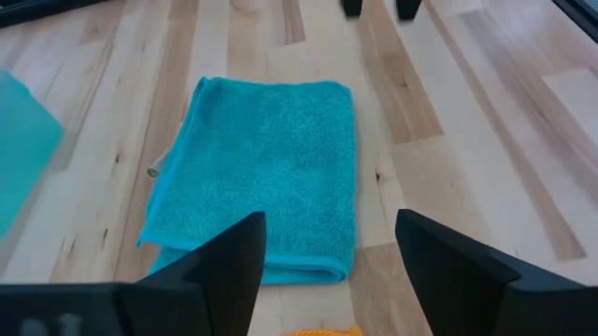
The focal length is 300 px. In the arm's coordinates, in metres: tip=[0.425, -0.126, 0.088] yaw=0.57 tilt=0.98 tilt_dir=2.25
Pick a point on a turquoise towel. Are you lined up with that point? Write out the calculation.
Turquoise towel: at (260, 158)
Going straight down, the gripper lands at: (345, 292)
Offset right in the image ~ -0.061 m
Offset up in the image ~ 0.107 m
Image right, in the arm's axes = (cos(yaw), sin(yaw)) = (cos(0.57), sin(0.57)) = (0.842, 0.540)
Image up, in the arm's axes = (-sin(yaw), cos(yaw)) = (-0.540, 0.842)
Move = offset right * image right + offset up * image up = -0.061 * (0.842, 0.540) + 0.107 * (-0.540, 0.842) = (-0.109, 0.057) m
New position = tip + move = (0.425, -0.126) + (-0.109, 0.057) = (0.316, -0.069) m
Length of the move = sqrt((-0.109)**2 + 0.057**2) = 0.123 m
Lined up (within 0.02 m)? 0.123 >= 0.02, so no
